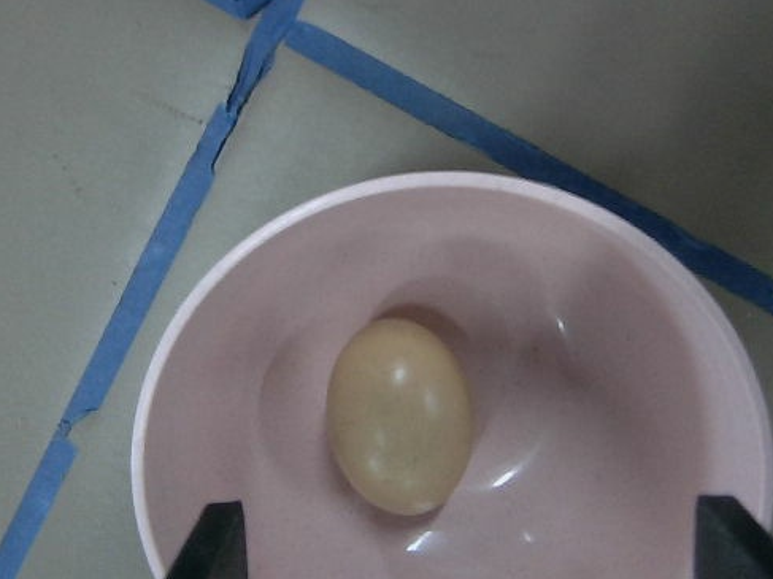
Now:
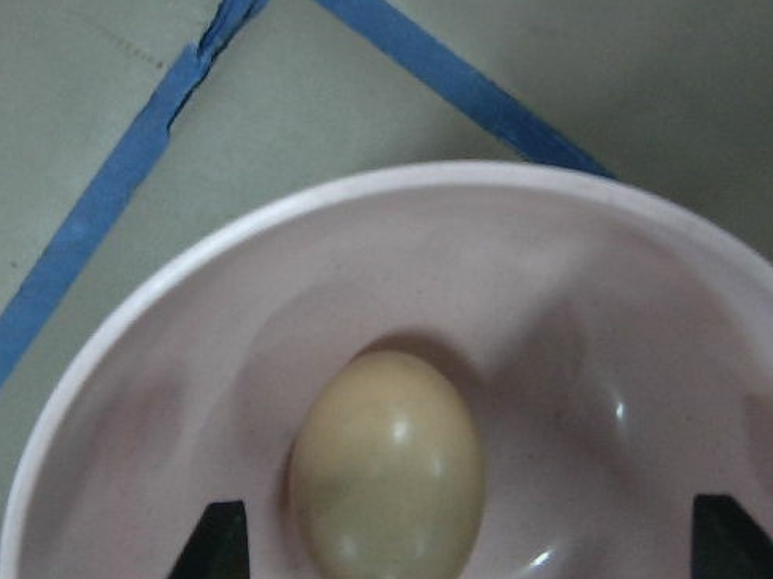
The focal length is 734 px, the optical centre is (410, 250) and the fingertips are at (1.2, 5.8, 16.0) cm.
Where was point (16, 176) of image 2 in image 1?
[108, 218]
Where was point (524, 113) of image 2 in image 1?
[479, 119]
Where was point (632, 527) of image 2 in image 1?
[595, 427]
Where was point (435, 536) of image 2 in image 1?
[435, 448]
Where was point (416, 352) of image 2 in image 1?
[411, 316]
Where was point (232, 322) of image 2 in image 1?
[272, 304]
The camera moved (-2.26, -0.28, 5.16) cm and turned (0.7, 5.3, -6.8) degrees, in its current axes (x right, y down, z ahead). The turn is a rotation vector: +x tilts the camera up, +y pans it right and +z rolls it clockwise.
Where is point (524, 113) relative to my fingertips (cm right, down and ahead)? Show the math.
Same point in image 1: (479, 119)
Lens distortion: small
Corrected for the turn = (479, 119) rotated by (-0.7, -5.3, 6.8) degrees = (425, 134)
Disparity in x = 425 - 524 = -99 px
Pixels from centre = 425 - 410 = 15 px
Depth = (focal length × move right - pixels from centre × move ahead) / disparity = (734 × (-2.26) - 15 × 5.16) / (-99) = (-1658.84 - 77.4) / (-99) = -1736.24 / (-99) = 17.5 cm
Right of the camera = (x - centre x) × depth / focal length = (524 - 410) × 17.5 / 734 = 2.7 cm
Down from the camera = (y - centre y) × depth / focal length = (113 - 250) × 17.5 / 734 = -3.3 cm
Offset = (right, down, depth) - fingertips = (2.7, -3.3, 17.5) - (1.2, 5.8, 16.0) = (1.5, -9.1, 1.5) cm
Would closing now pinch that exact spot? no
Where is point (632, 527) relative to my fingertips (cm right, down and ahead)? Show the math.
Same point in image 1: (595, 427)
Lens distortion: small
Corrected for the turn = (595, 427) rotated by (-0.7, -5.3, 6.8) degrees = (503, 450)
Disparity in x = 503 - 632 = -129 px
Pixels from centre = 503 - 410 = 93 px
Depth = (focal length × move right - pixels from centre × move ahead) / disparity = (734 × (-2.26) - 93 × 5.16) / (-129) = (-1658.84 - 479.88) / (-129) = -2138.72 / (-129) = 16.6 cm
Right of the camera = (x - centre x) × depth / focal length = (632 - 410) × 16.6 / 734 = 5.0 cm
Down from the camera = (y - centre y) × depth / focal length = (527 - 250) × 16.6 / 734 = 6.3 cm
Offset = (right, down, depth) - fingertips = (5.0, 6.3, 16.6) - (1.2, 5.8, 16.0) = (3.8, 0.5, 0.6) cm
Would closing now pinch that exact spot? maybe
